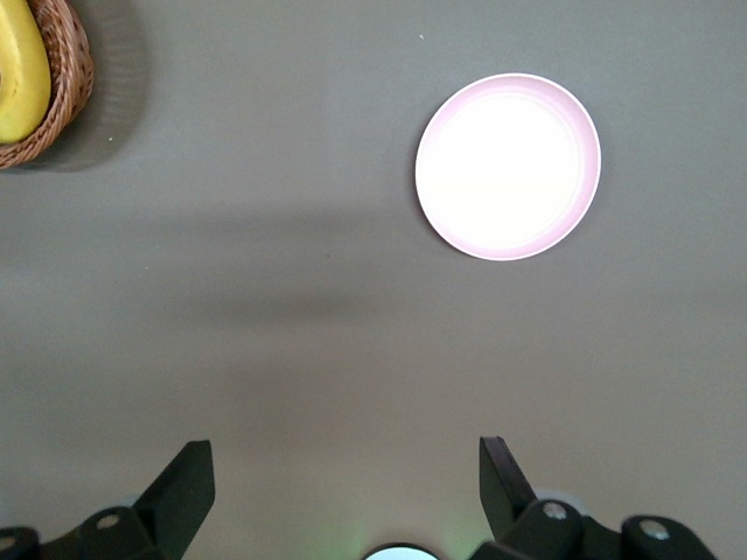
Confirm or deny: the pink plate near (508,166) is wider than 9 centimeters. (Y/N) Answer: Y
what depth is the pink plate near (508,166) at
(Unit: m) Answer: 0.496 meters
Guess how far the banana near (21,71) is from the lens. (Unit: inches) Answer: 18.0 inches
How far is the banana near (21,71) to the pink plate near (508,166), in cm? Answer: 51.6 centimeters
